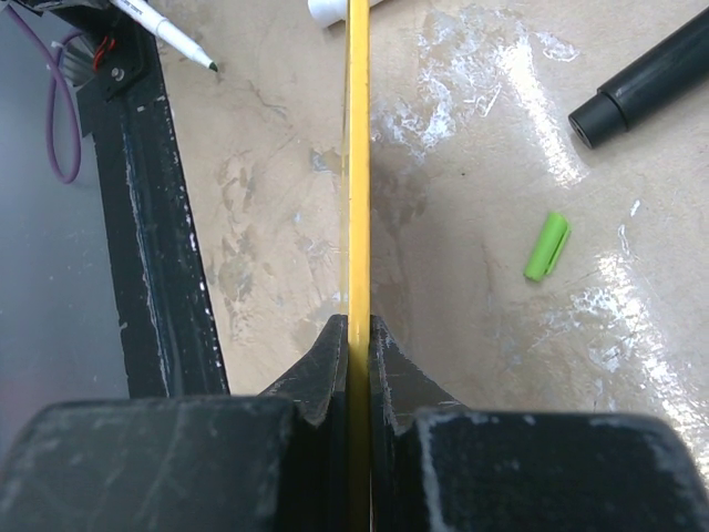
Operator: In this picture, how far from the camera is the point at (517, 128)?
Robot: Approx. 0.285 m.
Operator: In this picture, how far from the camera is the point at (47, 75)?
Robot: Approx. 0.548 m.
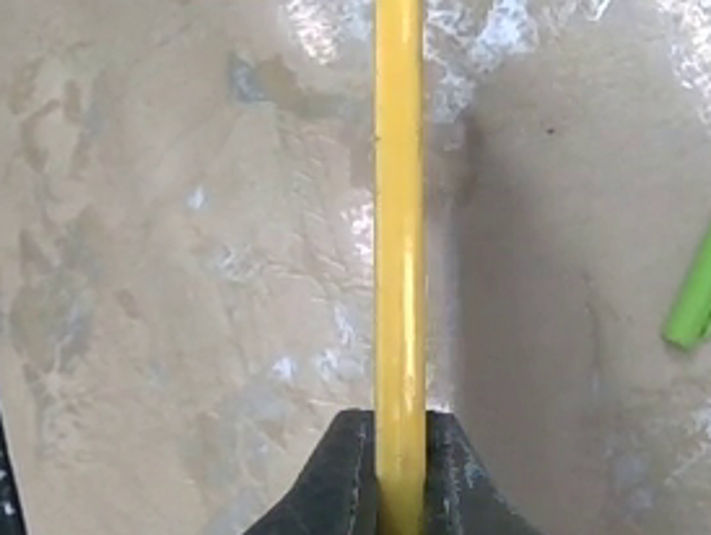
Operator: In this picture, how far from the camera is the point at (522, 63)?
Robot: Approx. 0.359 m.
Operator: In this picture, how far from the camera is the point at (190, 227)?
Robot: Approx. 0.396 m.
